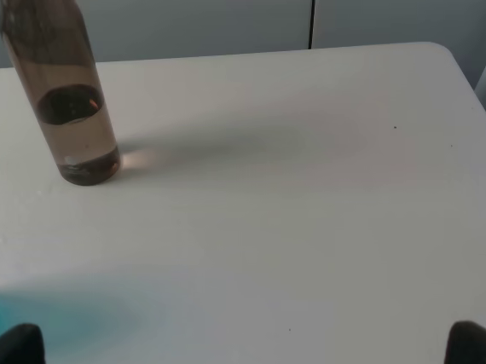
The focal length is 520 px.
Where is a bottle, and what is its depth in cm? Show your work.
Location: (43, 31)
Edges: (28, 98), (97, 75)
Span in pixels = sqrt((97 - 28)**2 + (98 - 75)**2) = 73 px
Real span ~ 6.1 cm
Depth = focal length * real span / span in pixels = 520 * 6.1 / 73 = 43.5 cm
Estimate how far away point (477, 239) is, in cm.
46.4
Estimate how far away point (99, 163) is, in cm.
50.9
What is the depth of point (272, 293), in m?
0.430
